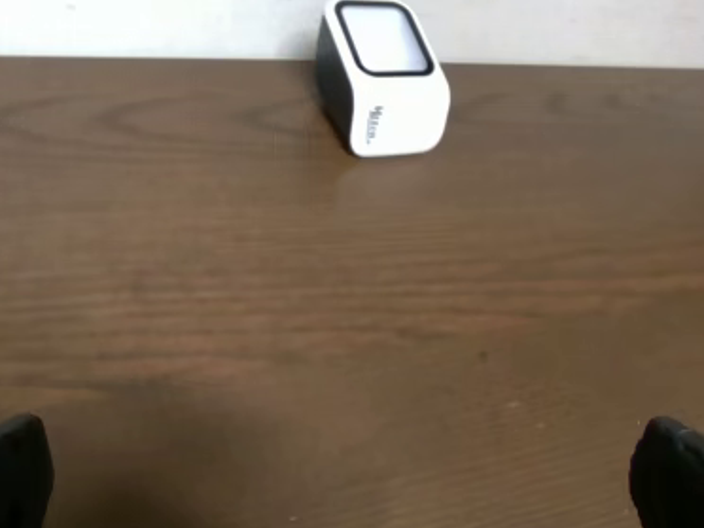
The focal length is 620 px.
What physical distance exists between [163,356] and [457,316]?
180mm

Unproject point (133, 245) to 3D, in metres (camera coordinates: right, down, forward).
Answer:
(-0.137, -0.012, 0.380)

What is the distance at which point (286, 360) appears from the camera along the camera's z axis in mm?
345

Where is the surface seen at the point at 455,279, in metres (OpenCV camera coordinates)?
(0.070, 0.010, 0.421)

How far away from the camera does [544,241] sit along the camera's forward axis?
472 millimetres

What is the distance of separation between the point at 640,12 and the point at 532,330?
49.9 centimetres

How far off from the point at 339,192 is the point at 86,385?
0.23 m

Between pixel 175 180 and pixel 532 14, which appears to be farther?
pixel 532 14

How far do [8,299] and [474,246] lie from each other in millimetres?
302

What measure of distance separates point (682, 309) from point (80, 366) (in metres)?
0.40

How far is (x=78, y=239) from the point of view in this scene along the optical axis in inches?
14.74

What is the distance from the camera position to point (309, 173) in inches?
18.53

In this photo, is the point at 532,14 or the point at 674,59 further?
the point at 674,59

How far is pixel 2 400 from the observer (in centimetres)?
29.3

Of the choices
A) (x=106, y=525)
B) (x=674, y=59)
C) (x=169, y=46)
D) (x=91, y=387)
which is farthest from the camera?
(x=674, y=59)

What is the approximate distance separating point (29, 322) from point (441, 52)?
1.616 feet

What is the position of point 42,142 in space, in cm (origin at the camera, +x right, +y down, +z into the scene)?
(-22.2, -8.7, 43.0)

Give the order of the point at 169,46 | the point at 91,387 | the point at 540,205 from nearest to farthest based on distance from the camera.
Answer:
the point at 91,387 < the point at 540,205 < the point at 169,46

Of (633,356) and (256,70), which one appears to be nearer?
(633,356)

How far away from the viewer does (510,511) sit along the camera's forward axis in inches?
12.21

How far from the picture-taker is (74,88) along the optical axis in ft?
1.59

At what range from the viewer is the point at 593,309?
0.43 m

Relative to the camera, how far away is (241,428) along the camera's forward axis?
0.31m
